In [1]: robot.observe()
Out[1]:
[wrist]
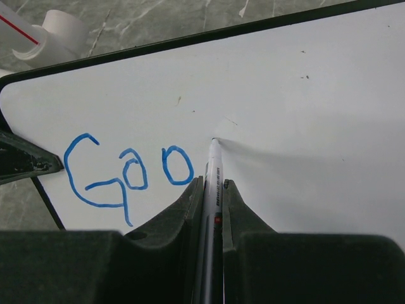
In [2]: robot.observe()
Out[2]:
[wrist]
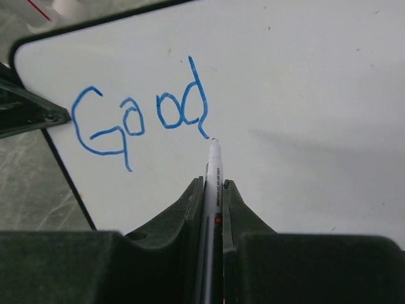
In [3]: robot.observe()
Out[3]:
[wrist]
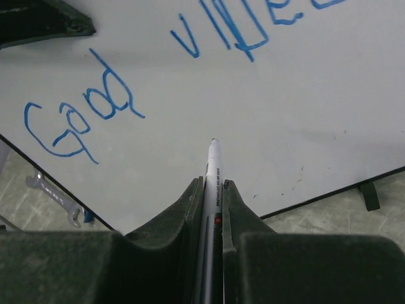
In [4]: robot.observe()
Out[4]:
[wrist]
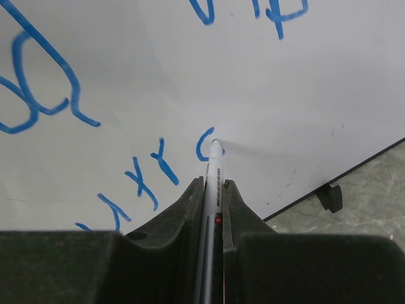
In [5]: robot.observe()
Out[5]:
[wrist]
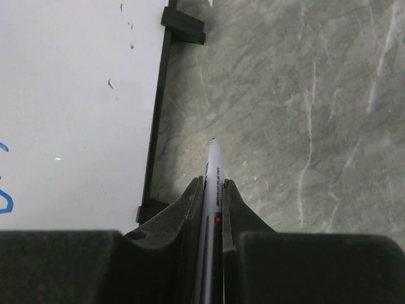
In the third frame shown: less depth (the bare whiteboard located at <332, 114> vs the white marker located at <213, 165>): The white marker.
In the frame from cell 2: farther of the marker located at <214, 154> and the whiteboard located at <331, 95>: The whiteboard.
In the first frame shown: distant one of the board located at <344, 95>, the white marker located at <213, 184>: The board.
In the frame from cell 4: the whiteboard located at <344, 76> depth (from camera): 7.5 inches.
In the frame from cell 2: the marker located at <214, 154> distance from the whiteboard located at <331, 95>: 5.4 inches.
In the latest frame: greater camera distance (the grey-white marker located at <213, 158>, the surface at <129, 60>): The surface at <129, 60>.
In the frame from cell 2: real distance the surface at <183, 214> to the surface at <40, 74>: 9.5 inches.
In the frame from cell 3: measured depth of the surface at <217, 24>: 8.7 inches.
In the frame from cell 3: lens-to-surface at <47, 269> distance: 1.3 inches.
